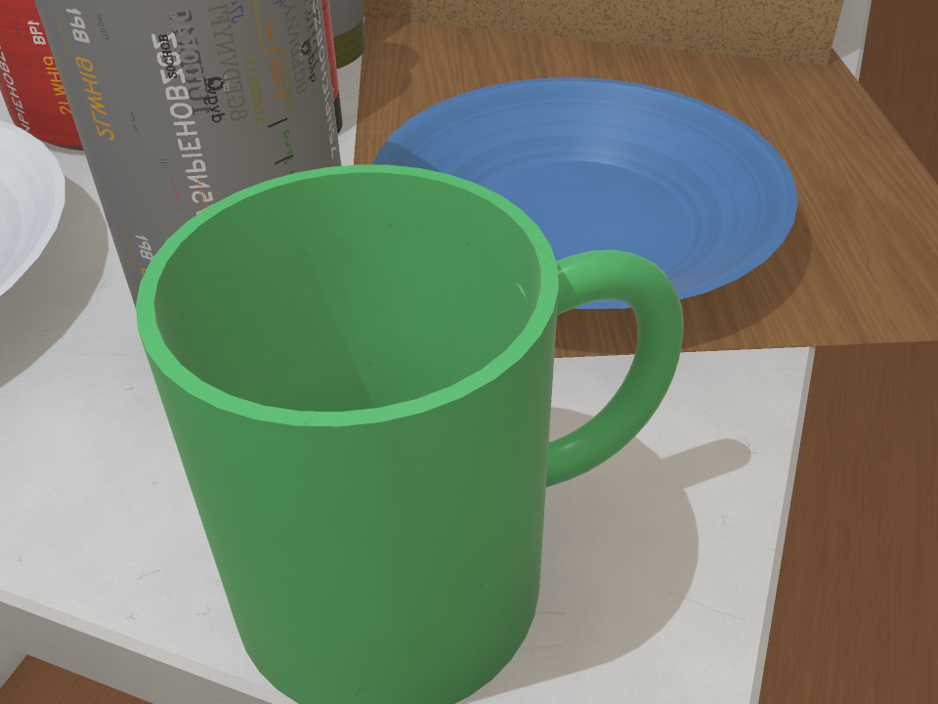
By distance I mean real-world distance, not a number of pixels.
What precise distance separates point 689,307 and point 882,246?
3.05 inches

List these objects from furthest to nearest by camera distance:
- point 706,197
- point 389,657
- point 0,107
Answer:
point 0,107
point 706,197
point 389,657

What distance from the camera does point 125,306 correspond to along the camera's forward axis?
30.3cm

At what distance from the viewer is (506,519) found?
0.172m

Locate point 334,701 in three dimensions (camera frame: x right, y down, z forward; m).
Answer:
(-0.028, 0.072, 0.195)

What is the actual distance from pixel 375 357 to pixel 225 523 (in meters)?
0.067

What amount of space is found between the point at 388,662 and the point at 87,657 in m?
0.090

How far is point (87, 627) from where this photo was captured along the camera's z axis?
21.8 cm

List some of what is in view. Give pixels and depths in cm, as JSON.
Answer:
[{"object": "plate", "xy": [615, 172], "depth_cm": 35.0}]

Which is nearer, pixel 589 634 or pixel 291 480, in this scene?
pixel 291 480

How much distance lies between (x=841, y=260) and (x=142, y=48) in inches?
8.96

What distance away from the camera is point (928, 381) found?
143.1 centimetres

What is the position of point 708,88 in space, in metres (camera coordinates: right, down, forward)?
(0.104, -0.114, 0.407)

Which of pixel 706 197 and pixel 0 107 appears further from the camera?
pixel 0 107

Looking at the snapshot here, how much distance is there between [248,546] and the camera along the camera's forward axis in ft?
0.545

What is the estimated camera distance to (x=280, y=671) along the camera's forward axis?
0.644ft

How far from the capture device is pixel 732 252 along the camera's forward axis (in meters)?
0.294

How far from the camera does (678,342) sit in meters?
0.206
